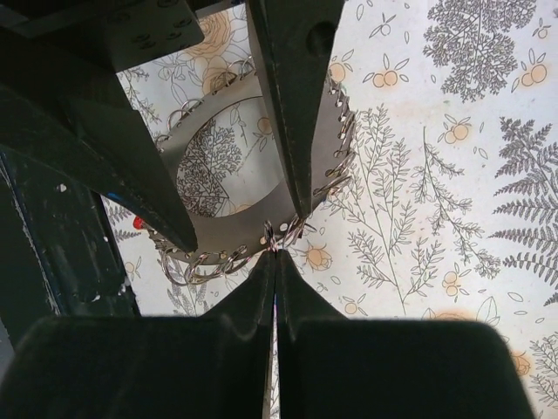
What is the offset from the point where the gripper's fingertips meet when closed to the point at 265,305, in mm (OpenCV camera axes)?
(-2, 4, -62)

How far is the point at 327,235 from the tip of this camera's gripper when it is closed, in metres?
0.112

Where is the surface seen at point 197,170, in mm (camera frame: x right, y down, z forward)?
(-61, -32, 256)

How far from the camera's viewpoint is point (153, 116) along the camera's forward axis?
0.251 m

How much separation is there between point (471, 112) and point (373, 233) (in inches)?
4.17

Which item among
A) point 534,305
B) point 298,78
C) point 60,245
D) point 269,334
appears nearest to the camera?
point 269,334

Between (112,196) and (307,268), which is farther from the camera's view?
(307,268)

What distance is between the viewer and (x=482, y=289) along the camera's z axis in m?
0.252

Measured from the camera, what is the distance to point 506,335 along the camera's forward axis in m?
0.256

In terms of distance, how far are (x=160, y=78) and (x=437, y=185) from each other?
0.697 ft

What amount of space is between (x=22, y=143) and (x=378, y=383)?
96mm

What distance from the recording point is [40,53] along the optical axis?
0.082 m

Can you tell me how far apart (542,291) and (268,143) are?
227mm

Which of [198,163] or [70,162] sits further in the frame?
[198,163]

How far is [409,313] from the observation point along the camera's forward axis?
0.260 m

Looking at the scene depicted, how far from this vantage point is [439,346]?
0.105 ft

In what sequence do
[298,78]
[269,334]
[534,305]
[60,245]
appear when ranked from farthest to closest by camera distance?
[60,245]
[534,305]
[298,78]
[269,334]

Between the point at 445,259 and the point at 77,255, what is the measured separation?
0.948ft

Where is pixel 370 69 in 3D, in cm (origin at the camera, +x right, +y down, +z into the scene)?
(6.2, -9.8, 23.3)

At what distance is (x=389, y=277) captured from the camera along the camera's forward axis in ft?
0.841

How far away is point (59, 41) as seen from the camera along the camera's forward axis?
91 mm

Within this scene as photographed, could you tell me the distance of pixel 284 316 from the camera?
3.08 inches

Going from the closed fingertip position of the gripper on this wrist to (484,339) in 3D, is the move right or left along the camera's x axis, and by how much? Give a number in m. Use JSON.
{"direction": "right", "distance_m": 0.021}

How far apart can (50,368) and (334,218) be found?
0.756 feet

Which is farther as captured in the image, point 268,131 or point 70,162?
point 268,131

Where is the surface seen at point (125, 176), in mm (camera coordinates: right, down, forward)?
(-47, -11, 105)

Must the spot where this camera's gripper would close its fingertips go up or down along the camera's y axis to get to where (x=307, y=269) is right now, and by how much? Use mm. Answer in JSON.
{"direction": "down", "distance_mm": 23}
